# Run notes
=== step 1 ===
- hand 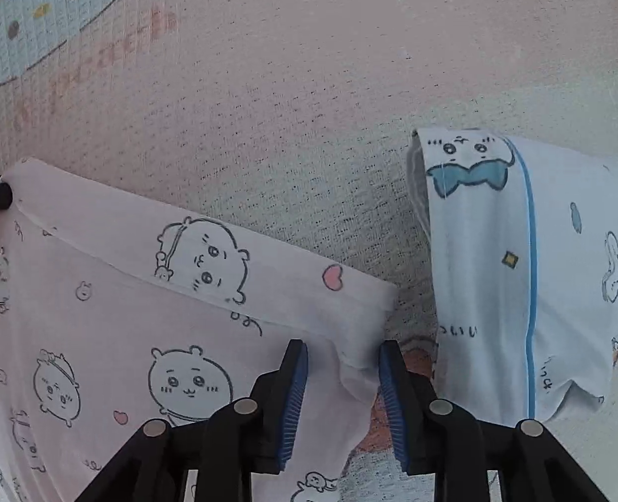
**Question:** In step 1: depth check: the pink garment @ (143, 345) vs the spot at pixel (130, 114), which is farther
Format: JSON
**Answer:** {"value": "spot at pixel (130, 114)"}

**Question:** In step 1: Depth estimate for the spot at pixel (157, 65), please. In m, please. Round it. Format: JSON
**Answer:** {"value_m": 0.16}

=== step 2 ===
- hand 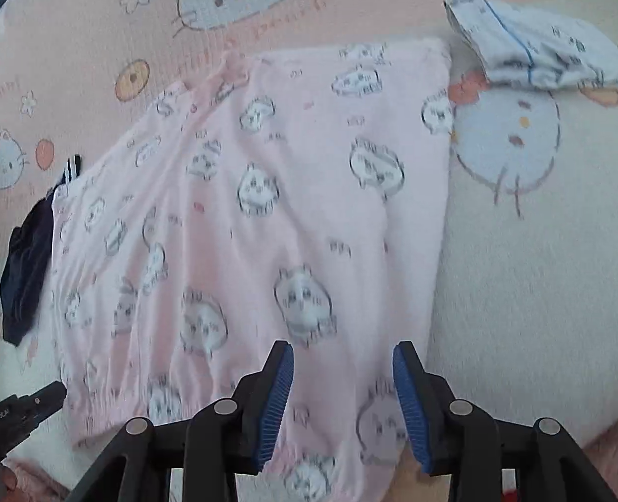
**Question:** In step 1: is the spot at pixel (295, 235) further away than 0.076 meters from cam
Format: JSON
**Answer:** {"value": true}

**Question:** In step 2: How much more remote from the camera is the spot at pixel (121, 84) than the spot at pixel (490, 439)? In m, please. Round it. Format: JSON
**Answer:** {"value_m": 0.33}

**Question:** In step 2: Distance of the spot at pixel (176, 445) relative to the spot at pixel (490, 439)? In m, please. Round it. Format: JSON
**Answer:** {"value_m": 0.09}

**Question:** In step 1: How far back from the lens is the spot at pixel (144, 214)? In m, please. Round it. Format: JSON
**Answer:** {"value_m": 0.15}

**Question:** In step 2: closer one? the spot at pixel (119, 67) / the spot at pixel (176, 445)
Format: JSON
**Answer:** {"value": "spot at pixel (176, 445)"}

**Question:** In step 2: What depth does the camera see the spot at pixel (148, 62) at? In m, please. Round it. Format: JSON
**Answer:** {"value_m": 0.37}

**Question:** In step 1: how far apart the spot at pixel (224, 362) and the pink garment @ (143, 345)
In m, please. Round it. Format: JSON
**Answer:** {"value_m": 0.05}

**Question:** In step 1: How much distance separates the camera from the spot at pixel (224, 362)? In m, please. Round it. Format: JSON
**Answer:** {"value_m": 0.14}

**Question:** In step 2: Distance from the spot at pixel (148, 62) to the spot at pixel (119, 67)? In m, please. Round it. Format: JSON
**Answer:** {"value_m": 0.06}

